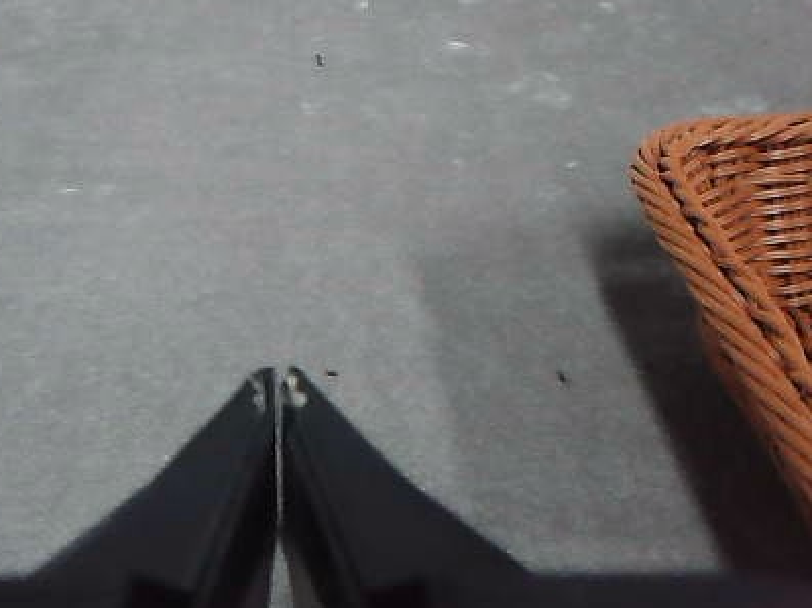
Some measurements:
Where does the brown wicker basket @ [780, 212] sit, left or right, with respect to the gripper?
Options: right | left
right
How far off is the brown wicker basket from whoever took this picture?
Options: 14 centimeters | 30 centimeters | 20 centimeters | 10 centimeters
30 centimeters
